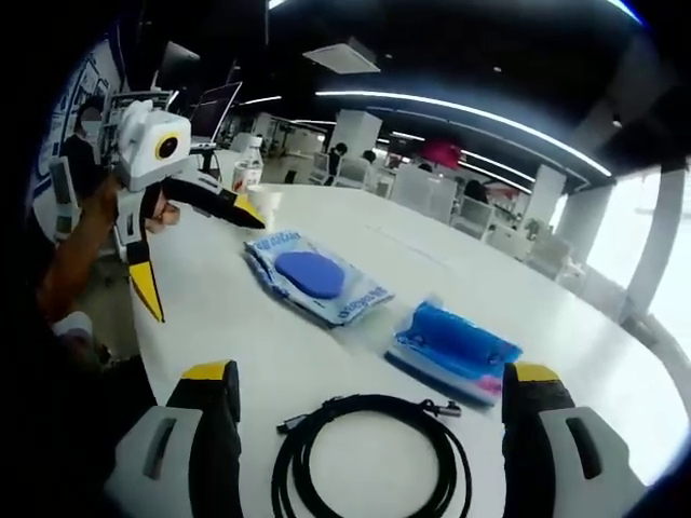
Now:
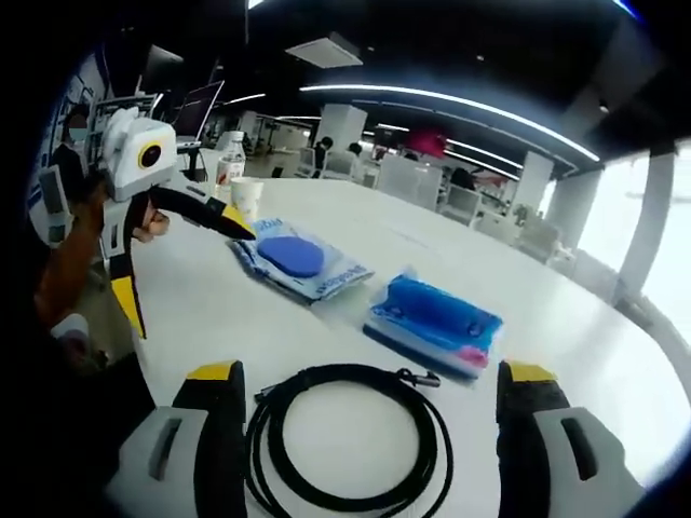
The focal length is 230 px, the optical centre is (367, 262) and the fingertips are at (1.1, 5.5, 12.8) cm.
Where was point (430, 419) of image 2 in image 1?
[450, 448]
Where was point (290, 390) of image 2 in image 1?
[317, 422]
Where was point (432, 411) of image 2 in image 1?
[453, 440]
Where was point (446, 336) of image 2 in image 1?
[467, 365]
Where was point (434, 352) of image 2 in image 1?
[454, 380]
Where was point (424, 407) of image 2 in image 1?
[446, 437]
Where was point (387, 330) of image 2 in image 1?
[409, 359]
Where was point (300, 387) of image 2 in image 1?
[326, 419]
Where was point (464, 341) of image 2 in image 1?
[484, 370]
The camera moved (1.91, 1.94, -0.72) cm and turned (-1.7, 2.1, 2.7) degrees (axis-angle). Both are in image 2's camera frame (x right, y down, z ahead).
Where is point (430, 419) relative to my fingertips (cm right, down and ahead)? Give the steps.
In image 1: (450, 448)
Lens distortion: too large to triangulate
Depth by eye ≈ 14.6 cm
Right of the camera ≈ 5.0 cm
Down from the camera ≈ 12.4 cm
Offset = (right, down, depth) − fingertips = (5.0, 12.4, 14.6) − (1.1, 5.5, 12.8) = (3.9, 6.9, 1.8) cm
Between the fingers? no
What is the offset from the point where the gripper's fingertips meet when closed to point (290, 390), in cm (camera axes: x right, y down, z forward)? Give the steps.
In image 1: (317, 422)
Lens distortion: too large to triangulate
Depth by eye ≈ 13.8 cm
Right of the camera ≈ -5.4 cm
Down from the camera ≈ 9.1 cm
Offset = (right, down, depth) − fingertips = (-5.4, 9.1, 13.8) − (1.1, 5.5, 12.8) = (-6.5, 3.6, 1.0) cm
Between the fingers? no
